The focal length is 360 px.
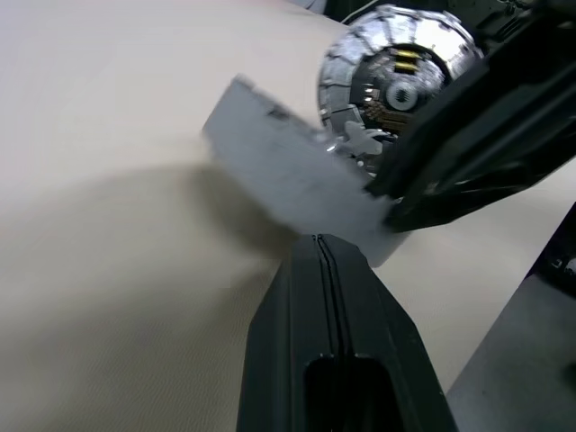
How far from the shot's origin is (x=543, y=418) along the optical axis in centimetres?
83.6

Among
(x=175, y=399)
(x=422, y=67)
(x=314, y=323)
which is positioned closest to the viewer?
(x=314, y=323)

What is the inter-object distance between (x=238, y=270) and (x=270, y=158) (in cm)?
4.1

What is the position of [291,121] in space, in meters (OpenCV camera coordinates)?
(0.002, -0.033, 0.119)

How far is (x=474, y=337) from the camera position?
0.422 ft

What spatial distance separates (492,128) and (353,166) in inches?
1.59

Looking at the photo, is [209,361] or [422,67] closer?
[209,361]

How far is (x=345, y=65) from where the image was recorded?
0.142 meters

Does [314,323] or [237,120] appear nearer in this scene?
[314,323]

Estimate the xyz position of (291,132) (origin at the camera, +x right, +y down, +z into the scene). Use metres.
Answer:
(0.002, -0.029, 0.118)

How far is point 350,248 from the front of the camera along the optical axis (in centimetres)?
8.5

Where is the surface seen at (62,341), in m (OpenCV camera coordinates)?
(-0.063, 0.035, 0.098)

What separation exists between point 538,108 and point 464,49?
0.166 ft

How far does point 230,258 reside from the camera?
0.426 ft

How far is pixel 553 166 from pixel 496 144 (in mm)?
17

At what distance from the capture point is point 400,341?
60mm

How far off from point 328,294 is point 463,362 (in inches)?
3.32

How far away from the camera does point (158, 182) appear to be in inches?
6.09

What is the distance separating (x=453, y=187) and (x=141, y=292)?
99 millimetres

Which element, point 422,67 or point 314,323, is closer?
point 314,323

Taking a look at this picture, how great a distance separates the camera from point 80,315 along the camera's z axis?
10.4cm

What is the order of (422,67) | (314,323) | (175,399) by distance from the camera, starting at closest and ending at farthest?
1. (314,323)
2. (175,399)
3. (422,67)

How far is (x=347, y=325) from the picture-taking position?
61 mm
